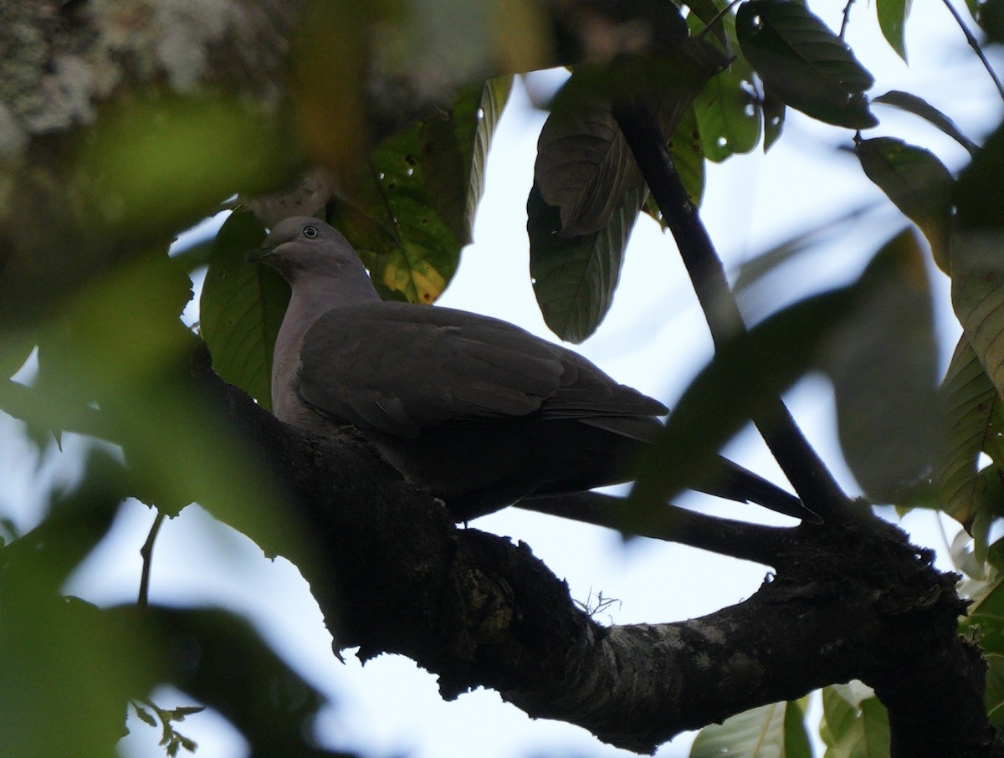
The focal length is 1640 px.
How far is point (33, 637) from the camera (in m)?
0.452
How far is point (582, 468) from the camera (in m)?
1.024
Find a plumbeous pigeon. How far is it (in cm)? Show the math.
Position in the image: (457, 390)
Endpoints: (256, 257), (802, 510)
Size in the image = sqrt((802 - 256)^2 + (510 - 257)^2) = 602 px
True size ≈ 38.5 cm
Depth = focal length * true size / size in the image = 1640 * 38.5 / 602 = 104.9 cm
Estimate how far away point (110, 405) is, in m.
0.467
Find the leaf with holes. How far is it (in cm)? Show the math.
Position in the image: (964, 432)
Endpoints: (958, 521), (964, 336)
Size in the image = sqrt((964 - 958)^2 + (521 - 336)^2) = 185 px
True size ≈ 9.5 cm
Depth = focal length * true size / size in the image = 1640 * 9.5 / 185 = 84.2 cm
